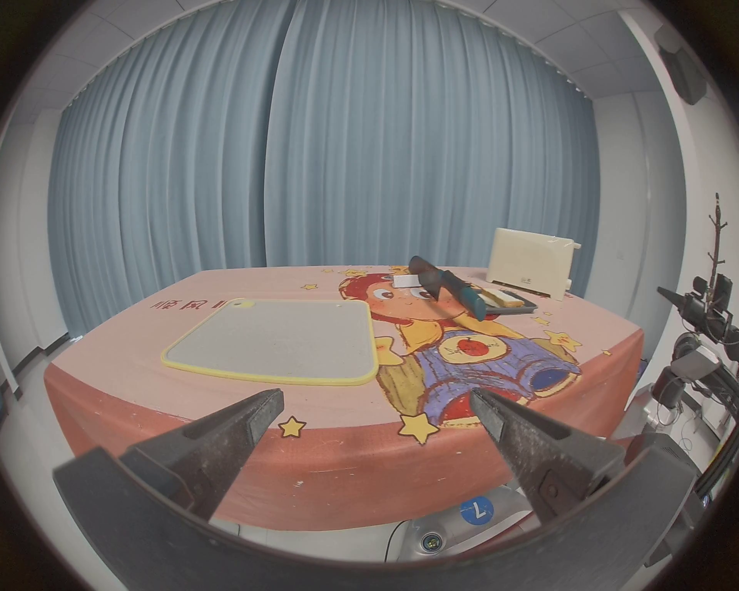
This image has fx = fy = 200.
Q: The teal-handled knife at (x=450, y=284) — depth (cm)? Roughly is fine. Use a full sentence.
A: The distance from the camera to the teal-handled knife at (x=450, y=284) is 30 cm.
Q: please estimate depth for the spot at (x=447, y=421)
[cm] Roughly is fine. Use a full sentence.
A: As far as I can tell, the spot at (x=447, y=421) is 13 cm from the camera.
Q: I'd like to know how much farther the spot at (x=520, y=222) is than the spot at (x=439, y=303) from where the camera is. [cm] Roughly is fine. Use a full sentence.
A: Relative to the spot at (x=439, y=303), the spot at (x=520, y=222) is further back by 88 cm.
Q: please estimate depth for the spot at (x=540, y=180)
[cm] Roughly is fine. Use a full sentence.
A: Relative to the camera, the spot at (x=540, y=180) sits at a depth of 114 cm.
